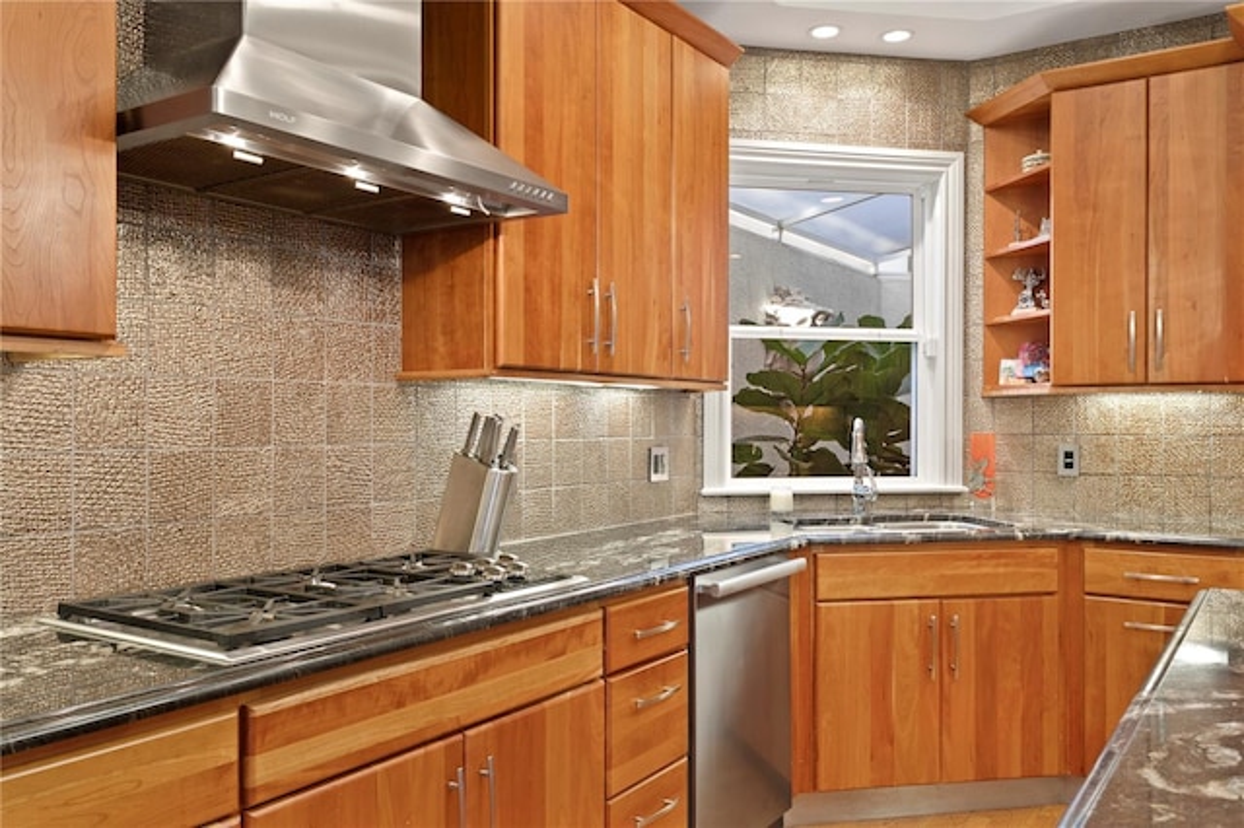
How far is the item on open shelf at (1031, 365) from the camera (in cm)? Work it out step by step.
Opposite edges: (1033, 341), (1033, 383)
Actual size: about 15.8 cm
Size in the image = 383 - 341 = 42 px
Focal length: about 1050 px
Depth = focal length * actual size / size in the image = 1050 * 15.8 / 42 = 395.0 cm
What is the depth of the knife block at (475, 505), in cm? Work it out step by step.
Opposite edges: (474, 457), (451, 551)
Actual size: about 23.3 cm
Size in the image = sqrt((474 - 451)^2 + (551 - 457)^2) = 97 px
Depth = focal length * actual size / size in the image = 1050 * 23.3 / 97 = 252.2 cm
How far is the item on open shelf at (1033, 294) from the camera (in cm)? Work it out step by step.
Opposite edges: (1029, 267), (1029, 313)
Actual size: about 17.6 cm
Size in the image = 313 - 267 = 46 px
Depth = focal length * actual size / size in the image = 1050 * 17.6 / 46 = 401.7 cm
